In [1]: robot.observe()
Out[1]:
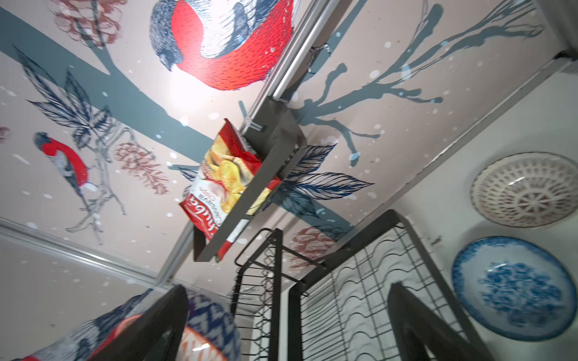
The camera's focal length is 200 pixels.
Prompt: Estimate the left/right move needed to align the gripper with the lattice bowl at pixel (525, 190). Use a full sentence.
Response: The horizontal offset in the image from the tool tip to the lattice bowl at pixel (525, 190) is 0.377 m to the right.

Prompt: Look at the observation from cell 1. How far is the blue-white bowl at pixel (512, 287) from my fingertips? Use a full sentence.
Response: The straight-line distance between the gripper tips and the blue-white bowl at pixel (512, 287) is 0.387 m.

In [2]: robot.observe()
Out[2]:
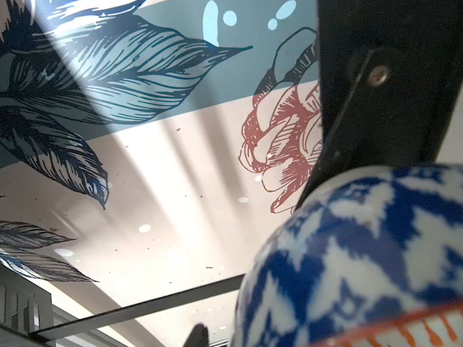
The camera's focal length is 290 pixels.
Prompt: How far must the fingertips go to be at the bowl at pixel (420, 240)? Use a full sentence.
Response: The gap from the gripper tips to the bowl at pixel (420, 240) is around 0.066 m.

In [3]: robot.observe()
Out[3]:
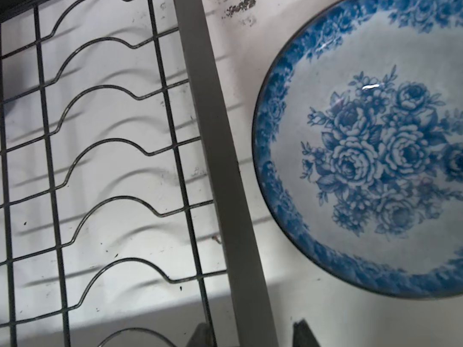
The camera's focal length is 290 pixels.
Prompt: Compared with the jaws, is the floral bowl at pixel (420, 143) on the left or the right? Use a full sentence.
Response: With respect to the fingers, the floral bowl at pixel (420, 143) is located on the right.

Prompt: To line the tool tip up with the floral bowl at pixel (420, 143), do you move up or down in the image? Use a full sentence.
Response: For the fingers to point right at the floral bowl at pixel (420, 143), the wrist-cam view says move up.

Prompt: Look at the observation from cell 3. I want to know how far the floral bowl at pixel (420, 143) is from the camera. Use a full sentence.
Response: Looking through the camera, the floral bowl at pixel (420, 143) is about 0.152 m away.

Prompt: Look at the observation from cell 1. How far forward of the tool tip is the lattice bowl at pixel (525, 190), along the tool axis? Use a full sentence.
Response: Along the gripper's pointing direction, the lattice bowl at pixel (525, 190) lies ahead of the fingertips by 0.210 m.

